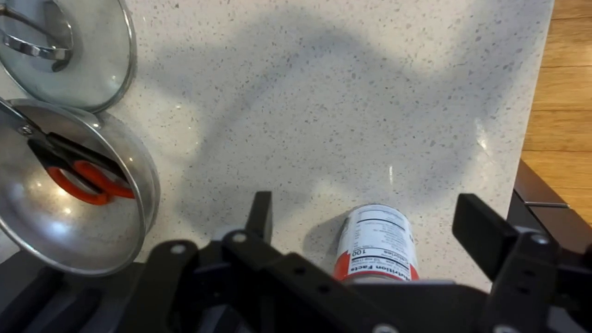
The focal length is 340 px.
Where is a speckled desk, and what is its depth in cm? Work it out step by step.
Position in the image: (296, 138)
Opposite edges: (108, 110), (522, 144)
Size in pixels = sqrt((522 - 108)^2 + (144 - 110)^2) = 415 px
Physical size ≈ 41.5 cm
Distance from the camera = focal length * physical size / size in pixels = 340 * 41.5 / 415 = 34.0 cm
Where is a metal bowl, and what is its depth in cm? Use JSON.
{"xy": [55, 236], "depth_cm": 42.4}
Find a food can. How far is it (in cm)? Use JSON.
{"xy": [377, 240], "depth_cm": 29.0}
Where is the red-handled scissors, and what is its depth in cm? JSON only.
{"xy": [99, 181], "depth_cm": 38.5}
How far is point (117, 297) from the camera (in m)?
0.395
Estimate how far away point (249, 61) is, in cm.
32.0
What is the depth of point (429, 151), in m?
0.318
